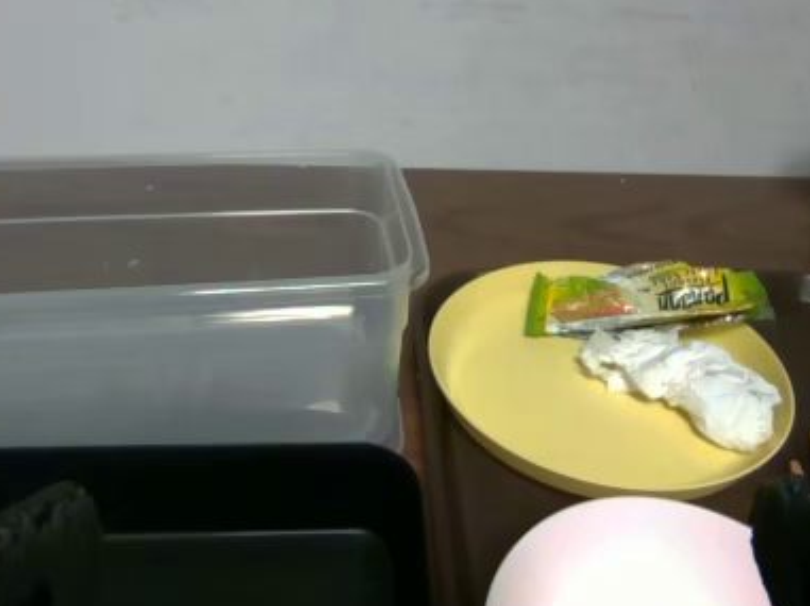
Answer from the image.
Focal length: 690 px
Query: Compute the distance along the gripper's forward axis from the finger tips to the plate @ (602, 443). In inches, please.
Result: The plate @ (602, 443) is 7.5 inches ahead.
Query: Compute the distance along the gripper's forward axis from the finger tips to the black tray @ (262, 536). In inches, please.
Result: The black tray @ (262, 536) is 5.2 inches ahead.
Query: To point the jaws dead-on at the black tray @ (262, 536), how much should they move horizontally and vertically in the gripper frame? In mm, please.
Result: It's 64 millimetres to the left and 148 millimetres down.
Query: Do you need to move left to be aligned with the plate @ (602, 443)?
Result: no
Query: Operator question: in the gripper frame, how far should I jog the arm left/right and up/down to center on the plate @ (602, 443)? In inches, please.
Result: In the end effector's frame, pointing the fingers straight at the plate @ (602, 443) calls for a shift of 3.4 inches to the right and 5.8 inches down.
